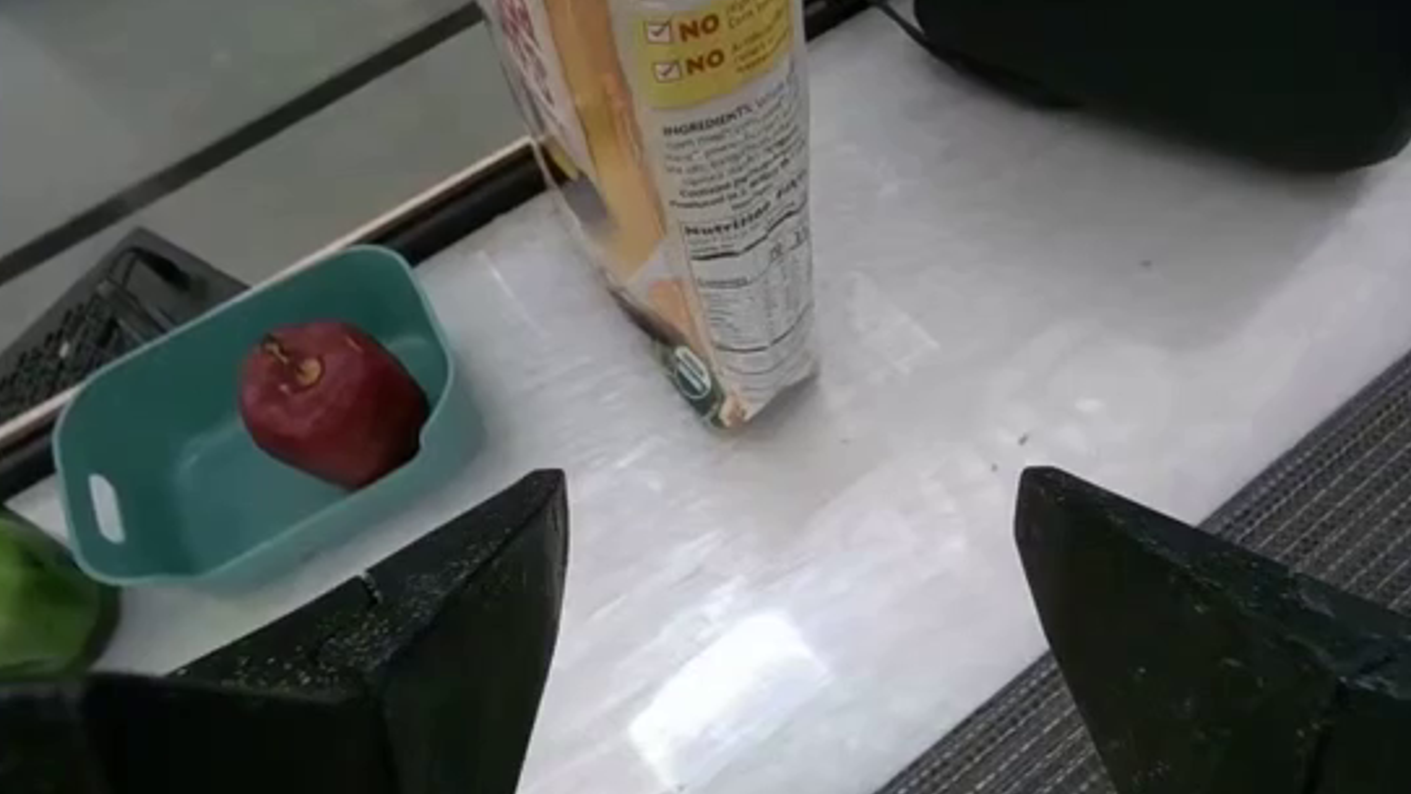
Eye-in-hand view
Input: Of the teal container near (193, 511) and the red apple, which lies nearer to the camera?
Output: the red apple
Input: From this photo, how wide is the red apple? Measure in cm.
Output: 6.9 cm
